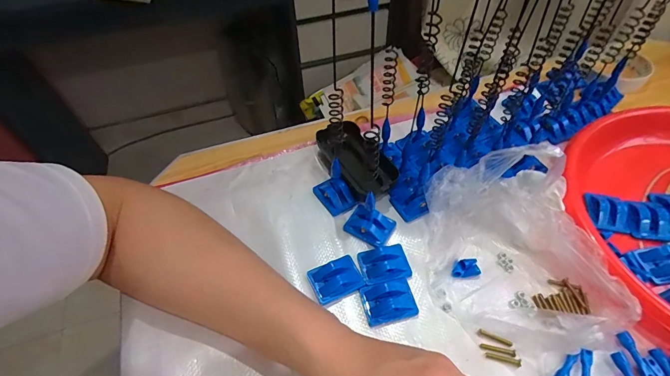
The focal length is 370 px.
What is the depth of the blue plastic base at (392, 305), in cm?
31.9
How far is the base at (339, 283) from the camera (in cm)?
33.2
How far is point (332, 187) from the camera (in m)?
0.365
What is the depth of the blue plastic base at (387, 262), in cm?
34.1
